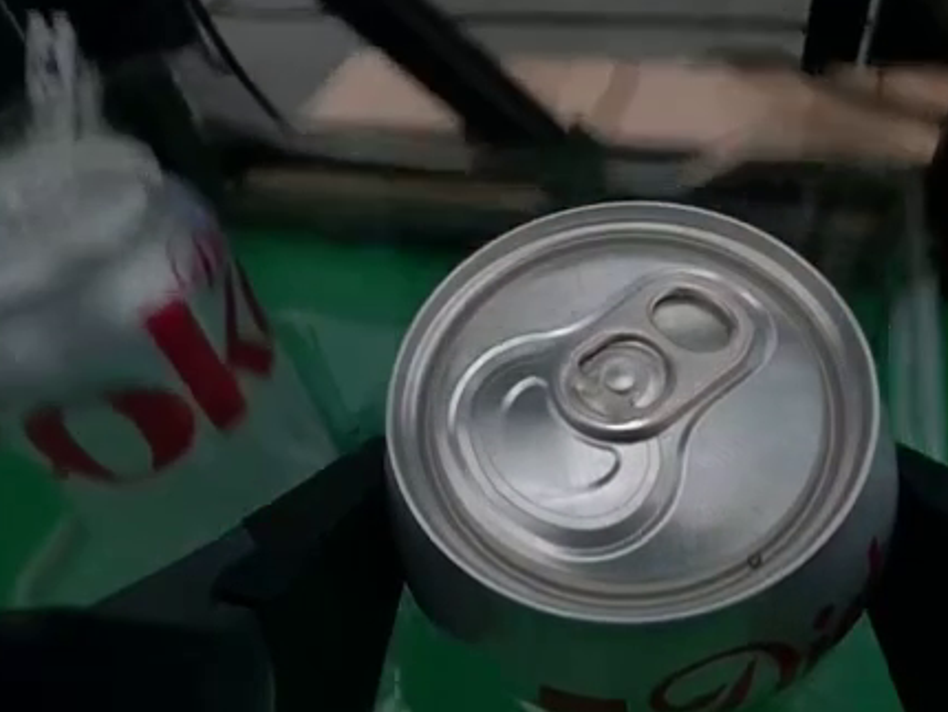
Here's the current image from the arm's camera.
aim check on the can at pixel (x=62, y=274), tolerance 50 millimeters
Return JSON. -> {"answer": false}
Would the hand remain short of the can at pixel (x=62, y=274) following a 10 millimeters forward move along its axis? Return JSON. -> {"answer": true}
